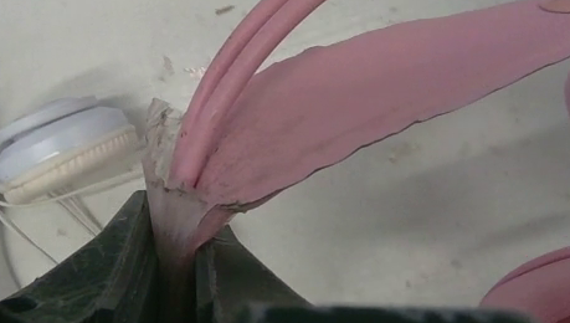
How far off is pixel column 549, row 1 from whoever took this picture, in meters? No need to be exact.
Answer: 0.14 meters
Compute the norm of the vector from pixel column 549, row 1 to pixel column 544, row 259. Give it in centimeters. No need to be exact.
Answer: 13 centimeters
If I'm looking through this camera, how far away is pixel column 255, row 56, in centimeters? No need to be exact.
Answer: 12 centimeters
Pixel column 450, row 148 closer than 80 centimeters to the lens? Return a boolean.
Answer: True
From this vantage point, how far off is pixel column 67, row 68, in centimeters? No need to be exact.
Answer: 36 centimeters
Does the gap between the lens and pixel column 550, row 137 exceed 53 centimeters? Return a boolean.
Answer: False
